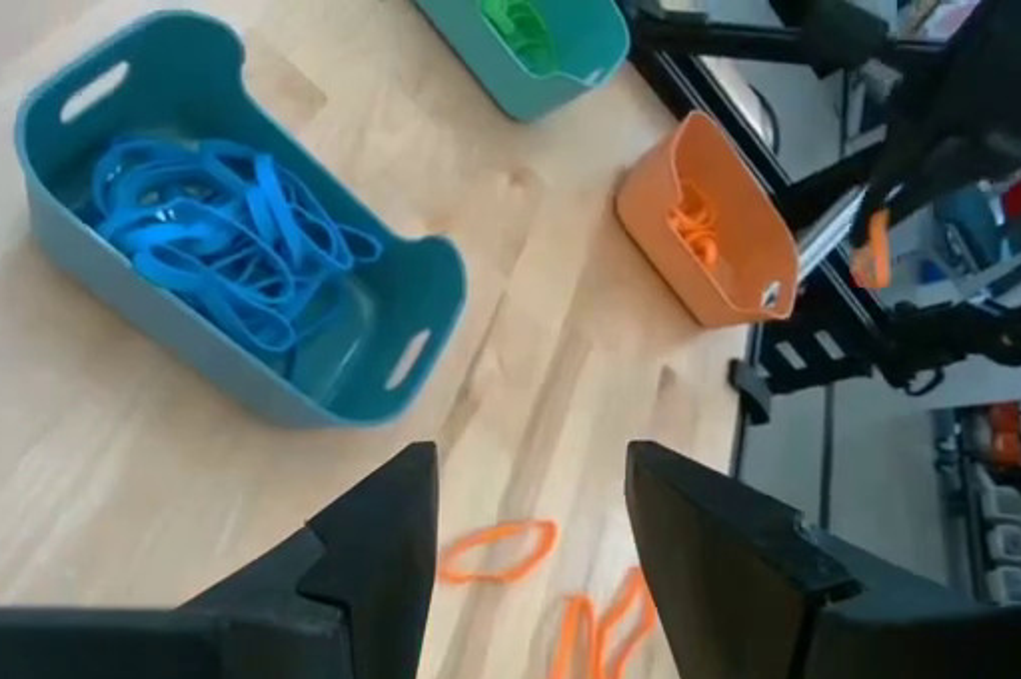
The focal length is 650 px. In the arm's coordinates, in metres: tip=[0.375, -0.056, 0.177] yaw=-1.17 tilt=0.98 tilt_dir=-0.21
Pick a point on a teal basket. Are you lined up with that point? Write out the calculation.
Teal basket: pixel (152, 82)
Spot straight below the gripper: (183, 563)
Gap right in the picture ≈ -0.053 m
Gap up in the picture ≈ 0.166 m
Picture right, in the arm's axes = (cos(yaw), sin(yaw)) = (cos(-1.17), sin(-1.17)) = (0.390, -0.921)
Picture up, in the arm's axes = (-sin(yaw), cos(yaw)) = (0.921, 0.390)
Move = gap right × picture right + gap up × picture up = -0.053 × (0.390, -0.921) + 0.166 × (0.921, 0.390) = (0.132, 0.114) m
Target = tip + move = (0.375, -0.056) + (0.132, 0.114) = (0.507, 0.058) m
Distance to move = √(0.132² + 0.114²) = 0.174 m
Lined up (within 0.02 m)? 0.174 ≥ 0.02, so no
